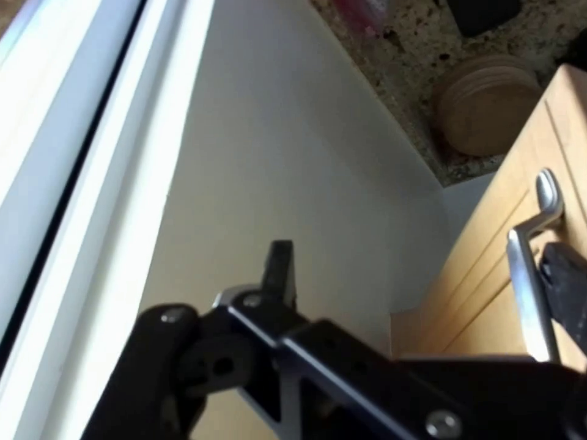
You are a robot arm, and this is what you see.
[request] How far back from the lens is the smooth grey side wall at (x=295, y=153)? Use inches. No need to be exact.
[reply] 18 in
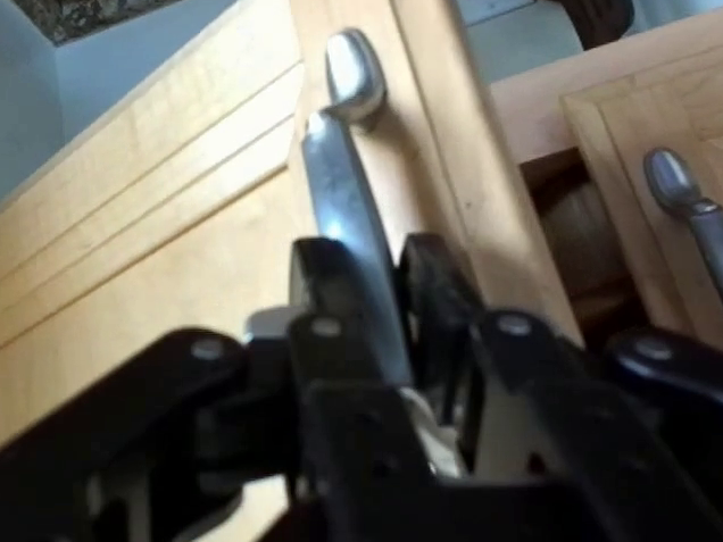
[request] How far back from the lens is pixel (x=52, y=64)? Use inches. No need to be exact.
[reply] 32 in
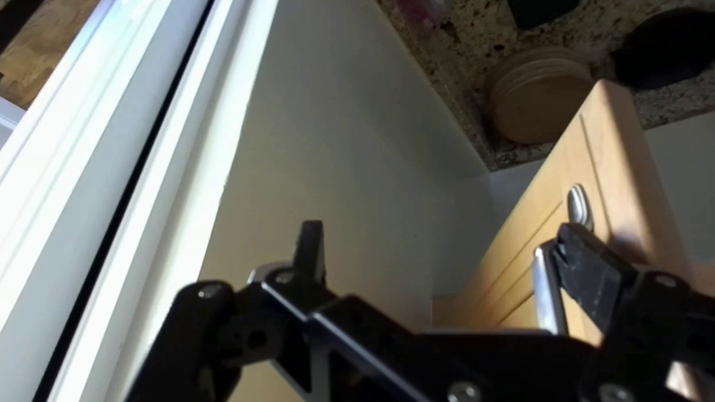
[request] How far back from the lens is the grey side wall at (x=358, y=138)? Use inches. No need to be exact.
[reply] 18 in
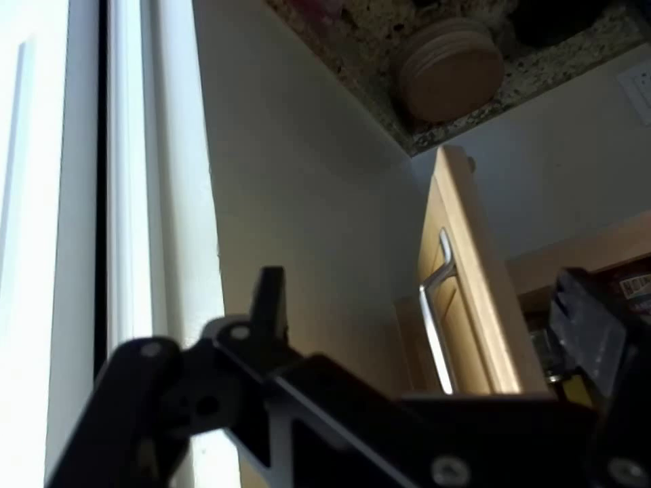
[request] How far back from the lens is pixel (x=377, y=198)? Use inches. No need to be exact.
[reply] 29 in
